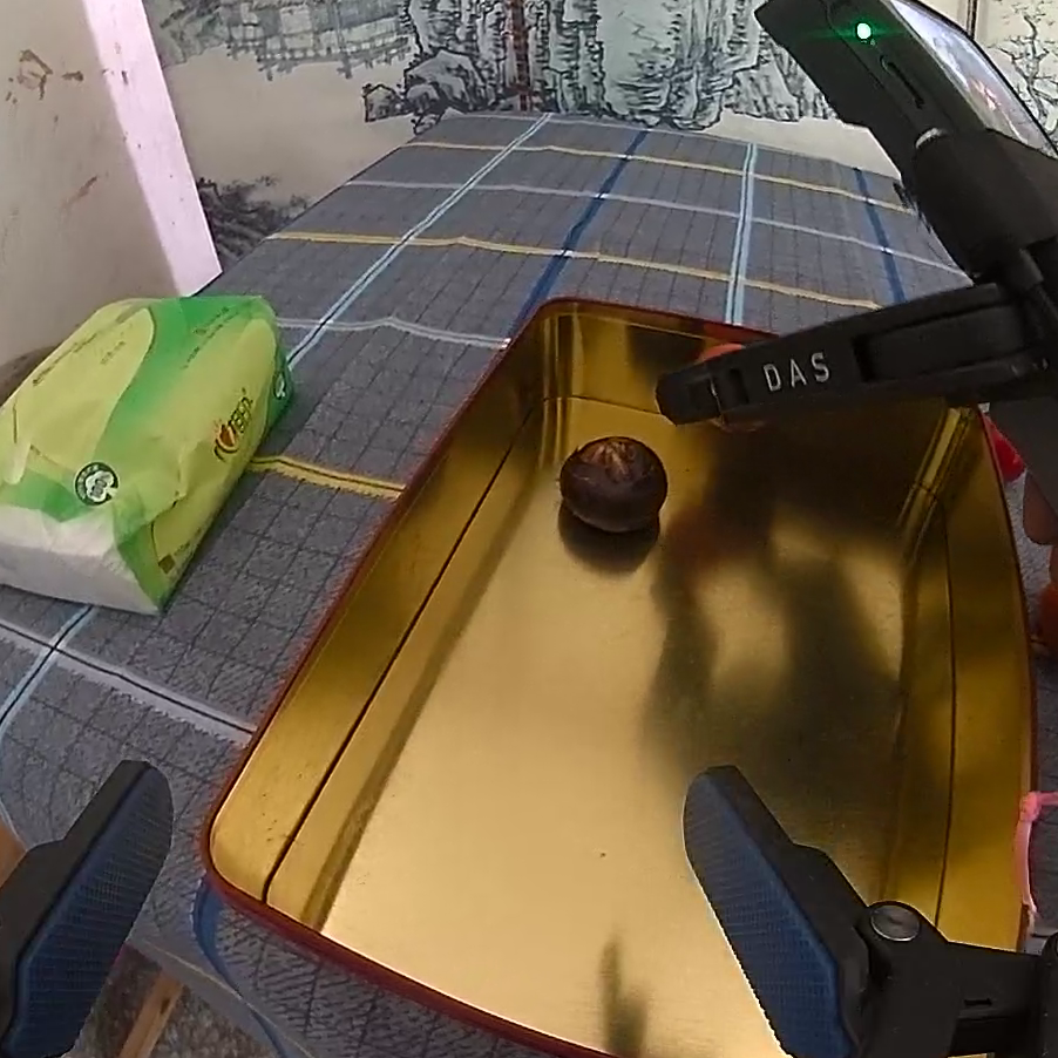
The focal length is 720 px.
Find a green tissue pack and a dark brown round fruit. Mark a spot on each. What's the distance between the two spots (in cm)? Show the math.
Green tissue pack: pixel (124, 447), depth ~ 23.3 cm
Dark brown round fruit: pixel (614, 479), depth ~ 23.1 cm
Offset across the image ~ 16.7 cm
Depth offset = 23.3 - 23.1 = 0.2 cm
Distance = sqrt(offset across the image**2 + depth offset**2) = sqrt(16.7**2 + 0.2**2) = 16.7 cm
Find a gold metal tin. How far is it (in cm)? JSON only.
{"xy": [377, 599], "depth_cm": 19.4}
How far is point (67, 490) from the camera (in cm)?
22.7
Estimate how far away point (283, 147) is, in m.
0.82
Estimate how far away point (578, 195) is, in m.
0.46
